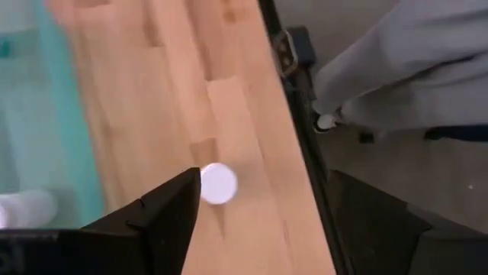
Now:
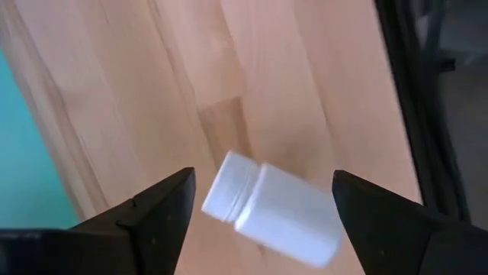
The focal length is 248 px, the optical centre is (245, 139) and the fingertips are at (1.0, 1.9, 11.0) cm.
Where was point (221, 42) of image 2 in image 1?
[206, 107]
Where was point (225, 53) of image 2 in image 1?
[208, 113]
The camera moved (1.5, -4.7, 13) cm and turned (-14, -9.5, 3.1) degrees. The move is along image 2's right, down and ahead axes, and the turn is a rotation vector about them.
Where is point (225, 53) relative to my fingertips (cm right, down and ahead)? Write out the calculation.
Same point in image 1: (208, 113)
Lens distortion: small
Without the rotation = (208, 113) rotated by (14, 9.5, -3.1) degrees = (246, 50)
Disparity in x = 246 - 225 = 21 px
Pixels from centre = 246 - 245 = 1 px
Depth = (focal length * move right - pixels from centre * move ahead) / disparity = (248 * 1.5 - 1 * 13) / 21 = (372 - 13) / 21 = 359 / 21 = 17.1 cm
Right of the camera = (x - centre x) * depth / focal length = (225 - 245) * 17.1 / 248 = -1.4 cm
Down from the camera = (y - centre y) * depth / focal length = (53 - 139) * 17.1 / 248 = -5.9 cm
Offset = (right, down, depth) - fingertips = (-1.4, -5.9, 17.1) - (1.0, 1.9, 11.0) = (-2.4, -7.8, 6.1) cm
Between the fingers? no
